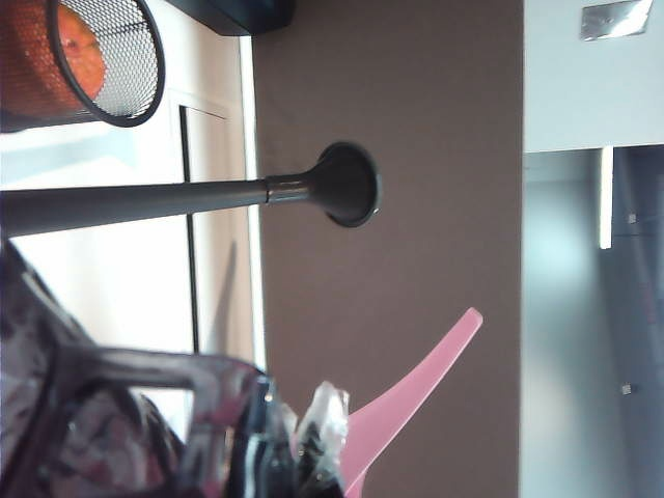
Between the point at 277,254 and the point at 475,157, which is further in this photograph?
the point at 277,254

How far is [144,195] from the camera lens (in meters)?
0.243

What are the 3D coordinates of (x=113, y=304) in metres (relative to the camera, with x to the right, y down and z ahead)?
(-0.190, 0.048, 0.402)

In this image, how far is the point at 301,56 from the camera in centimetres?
57.7

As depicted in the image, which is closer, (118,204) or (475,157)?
(118,204)

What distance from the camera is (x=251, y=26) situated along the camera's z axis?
0.540m

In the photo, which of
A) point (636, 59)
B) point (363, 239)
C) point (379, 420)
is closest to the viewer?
point (379, 420)

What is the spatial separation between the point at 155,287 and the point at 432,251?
0.989 ft

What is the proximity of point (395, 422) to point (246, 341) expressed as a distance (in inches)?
11.32

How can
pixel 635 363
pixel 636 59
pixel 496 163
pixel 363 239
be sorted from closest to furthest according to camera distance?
pixel 496 163, pixel 363 239, pixel 636 59, pixel 635 363

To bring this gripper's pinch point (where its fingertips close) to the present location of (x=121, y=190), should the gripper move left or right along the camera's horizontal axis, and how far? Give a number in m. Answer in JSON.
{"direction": "left", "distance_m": 0.100}

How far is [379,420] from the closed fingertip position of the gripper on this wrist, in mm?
326

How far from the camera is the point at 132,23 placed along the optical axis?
302 millimetres

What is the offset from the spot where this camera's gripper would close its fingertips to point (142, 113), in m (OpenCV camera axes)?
(-0.114, -0.121, 0.203)

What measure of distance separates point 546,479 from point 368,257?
5118 mm

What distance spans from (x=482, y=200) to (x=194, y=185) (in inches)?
13.98

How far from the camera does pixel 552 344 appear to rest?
180.19 inches

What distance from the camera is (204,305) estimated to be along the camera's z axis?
1.744ft

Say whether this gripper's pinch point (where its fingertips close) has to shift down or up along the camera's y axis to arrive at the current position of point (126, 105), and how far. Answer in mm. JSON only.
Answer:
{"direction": "up", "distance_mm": 126}

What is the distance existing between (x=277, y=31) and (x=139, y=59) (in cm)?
31.5

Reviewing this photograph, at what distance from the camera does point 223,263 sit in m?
0.569

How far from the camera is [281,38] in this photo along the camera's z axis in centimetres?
58.4

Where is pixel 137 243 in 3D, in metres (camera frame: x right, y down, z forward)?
(-0.182, -0.004, 0.429)

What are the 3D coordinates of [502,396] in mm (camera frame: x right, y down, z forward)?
(186, 169, 535)

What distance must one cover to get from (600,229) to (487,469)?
14.595ft

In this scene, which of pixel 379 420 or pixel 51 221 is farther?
pixel 379 420

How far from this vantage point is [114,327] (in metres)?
0.403
